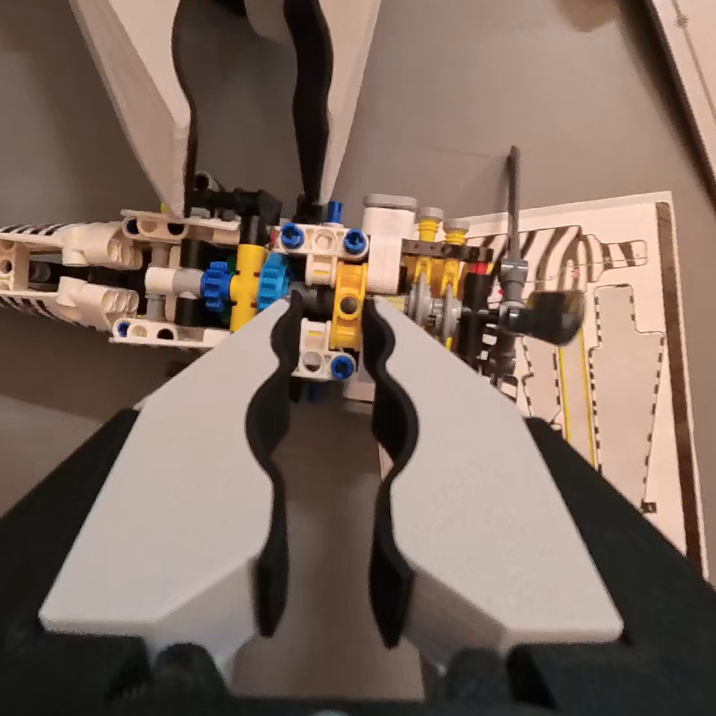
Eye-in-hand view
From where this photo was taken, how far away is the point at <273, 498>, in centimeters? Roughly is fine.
8
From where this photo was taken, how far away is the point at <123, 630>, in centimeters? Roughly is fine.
6
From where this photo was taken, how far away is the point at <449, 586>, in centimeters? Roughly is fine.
7
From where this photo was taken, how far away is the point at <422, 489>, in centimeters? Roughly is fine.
8
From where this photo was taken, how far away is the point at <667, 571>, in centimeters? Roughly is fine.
7
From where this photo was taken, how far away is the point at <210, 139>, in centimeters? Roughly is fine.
22
